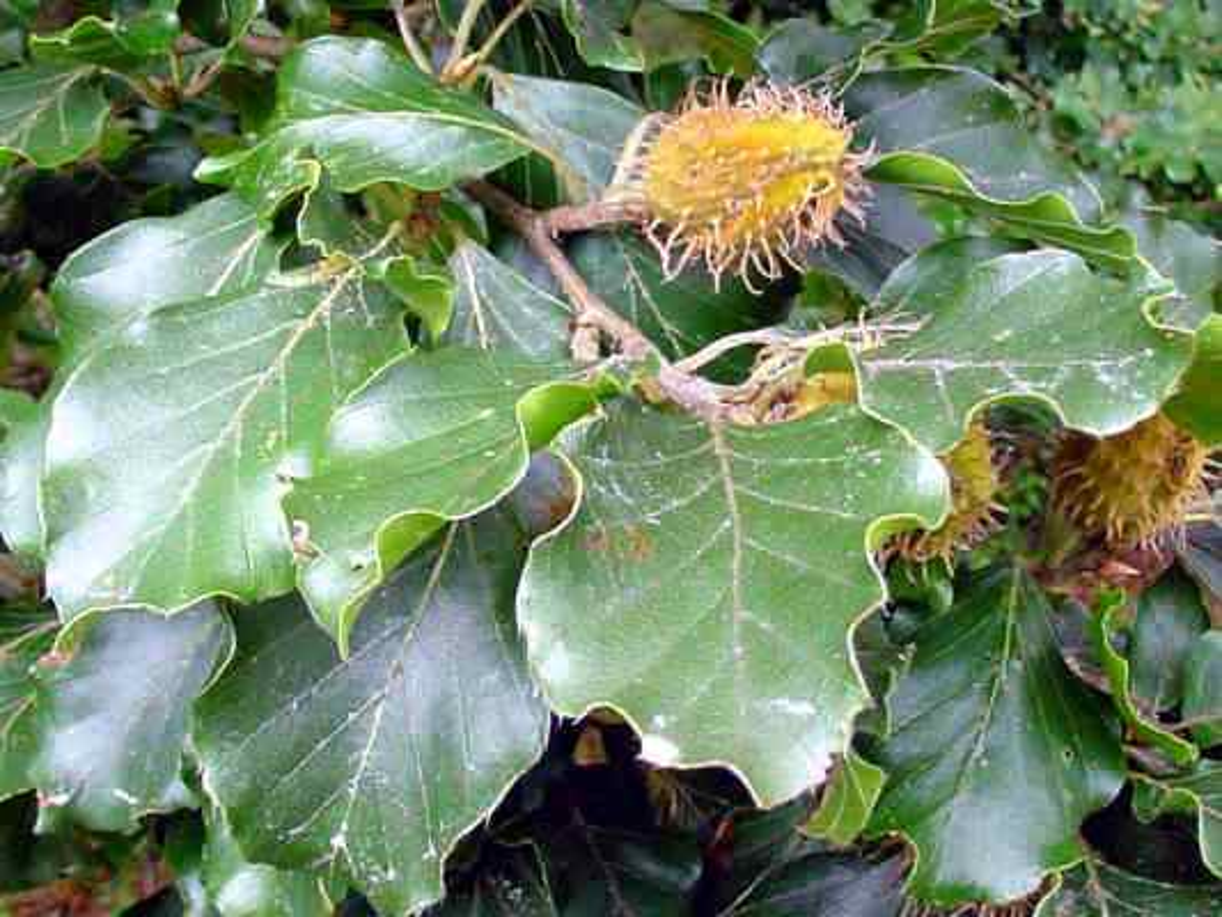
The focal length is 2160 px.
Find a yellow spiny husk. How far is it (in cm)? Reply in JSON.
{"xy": [746, 179], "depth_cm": 26.4}
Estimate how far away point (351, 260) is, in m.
0.265
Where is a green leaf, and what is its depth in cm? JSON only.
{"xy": [721, 583], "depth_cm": 22.3}
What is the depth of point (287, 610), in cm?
26.0
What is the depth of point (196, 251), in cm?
27.9
